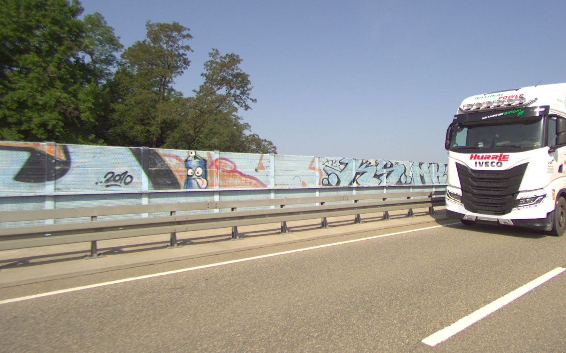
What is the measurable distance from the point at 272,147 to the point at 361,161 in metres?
19.5

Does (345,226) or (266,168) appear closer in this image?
(345,226)

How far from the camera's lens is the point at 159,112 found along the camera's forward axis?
28.8 meters

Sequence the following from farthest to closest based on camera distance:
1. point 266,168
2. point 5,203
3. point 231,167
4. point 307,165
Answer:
1. point 307,165
2. point 266,168
3. point 231,167
4. point 5,203

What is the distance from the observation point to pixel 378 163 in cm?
1509

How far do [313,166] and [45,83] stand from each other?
22019 millimetres

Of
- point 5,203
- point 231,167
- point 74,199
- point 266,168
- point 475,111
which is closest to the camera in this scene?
point 5,203

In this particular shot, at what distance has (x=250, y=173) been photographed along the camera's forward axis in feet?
37.2

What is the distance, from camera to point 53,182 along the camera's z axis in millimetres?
8227

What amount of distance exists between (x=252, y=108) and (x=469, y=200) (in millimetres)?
30258

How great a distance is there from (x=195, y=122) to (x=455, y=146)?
26071 mm

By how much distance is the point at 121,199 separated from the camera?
9.07 meters

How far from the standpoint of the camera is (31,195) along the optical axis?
25.9 feet

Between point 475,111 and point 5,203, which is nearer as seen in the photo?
point 5,203

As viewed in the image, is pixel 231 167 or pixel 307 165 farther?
pixel 307 165

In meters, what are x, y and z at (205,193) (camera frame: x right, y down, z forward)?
(-2.21, 0.46, 10.39)

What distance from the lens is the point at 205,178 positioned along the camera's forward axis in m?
10.4

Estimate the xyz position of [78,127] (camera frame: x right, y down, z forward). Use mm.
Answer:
(-15424, -3570, 27921)

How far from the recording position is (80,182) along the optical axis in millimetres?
8551

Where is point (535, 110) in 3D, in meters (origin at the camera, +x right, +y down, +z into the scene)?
(6.10, -1.53, 8.28)

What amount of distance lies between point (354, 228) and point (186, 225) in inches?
171

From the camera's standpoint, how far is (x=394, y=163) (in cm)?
1580

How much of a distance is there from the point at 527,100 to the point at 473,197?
2.67m
